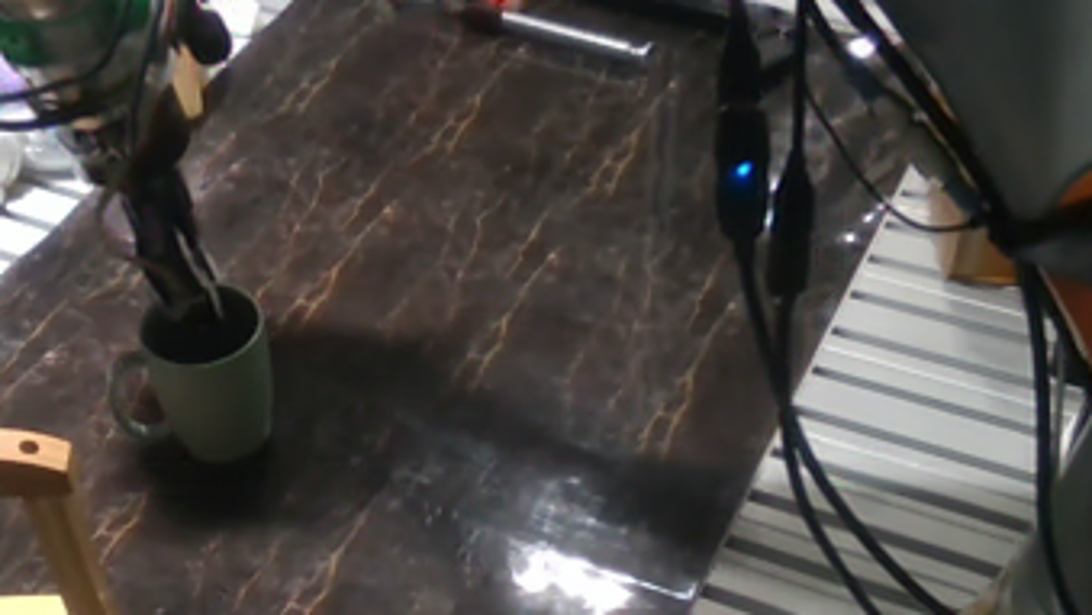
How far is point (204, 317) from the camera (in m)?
0.955
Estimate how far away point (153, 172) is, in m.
0.862
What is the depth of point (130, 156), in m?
0.850
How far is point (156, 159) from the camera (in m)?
0.858
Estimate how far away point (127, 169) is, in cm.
85.5
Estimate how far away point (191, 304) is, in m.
0.945
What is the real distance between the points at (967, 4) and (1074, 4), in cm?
3.4
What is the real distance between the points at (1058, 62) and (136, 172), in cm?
53.6
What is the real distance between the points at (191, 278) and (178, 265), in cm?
1.8
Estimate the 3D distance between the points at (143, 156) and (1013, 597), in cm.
52.8
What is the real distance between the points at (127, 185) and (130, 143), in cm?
2.8
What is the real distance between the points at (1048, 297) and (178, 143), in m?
0.523
